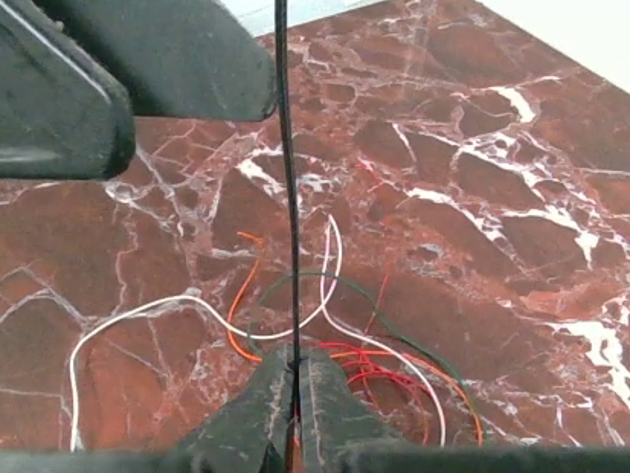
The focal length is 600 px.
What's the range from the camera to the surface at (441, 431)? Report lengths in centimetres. Around 36.1 cm.
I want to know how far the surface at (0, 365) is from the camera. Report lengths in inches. Around 14.7 in.
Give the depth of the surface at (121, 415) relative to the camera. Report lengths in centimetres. Around 35.5 cm.
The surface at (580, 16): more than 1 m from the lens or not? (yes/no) No.
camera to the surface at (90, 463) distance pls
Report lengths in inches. Around 1.5 in.
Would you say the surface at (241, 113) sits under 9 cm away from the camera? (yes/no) No.
